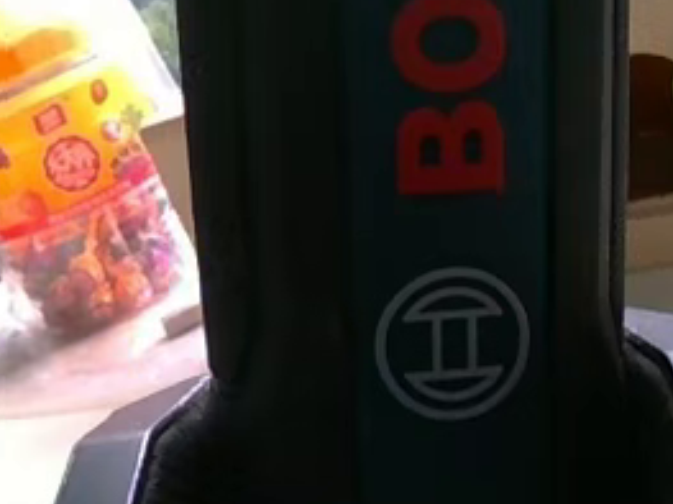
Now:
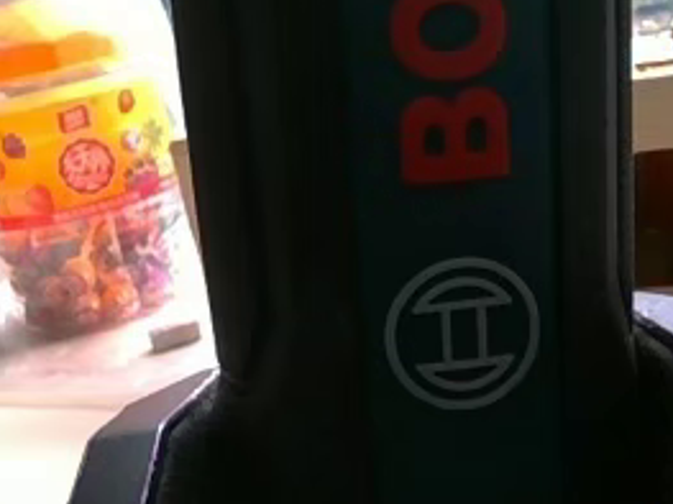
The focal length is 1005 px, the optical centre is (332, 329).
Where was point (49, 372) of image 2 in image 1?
[71, 373]
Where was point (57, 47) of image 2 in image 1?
[18, 50]
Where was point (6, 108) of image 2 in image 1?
out of view
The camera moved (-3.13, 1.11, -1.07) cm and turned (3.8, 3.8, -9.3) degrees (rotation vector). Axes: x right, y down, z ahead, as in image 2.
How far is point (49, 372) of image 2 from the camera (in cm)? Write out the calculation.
In image 1: (71, 373)
Lens distortion: small
Without the rotation = (71, 373) rotated by (-3.8, -3.8, 9.3) degrees = (-12, 392)
Disparity in x = -12 - 49 = -61 px
Pixels from centre = -12 - 332 = -344 px
Depth = (focal length * move right - pixels from centre * move ahead) / disparity = (1005 * (-3.13) - (-344) * (-1.07)) / (-61) = (-3145.65 - 368.08) / (-61) = -3513.73 / (-61) = 57.6 cm
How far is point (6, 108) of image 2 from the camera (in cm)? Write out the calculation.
In image 1: out of view, so can't triangulate
Depth ≈ 58.4 cm
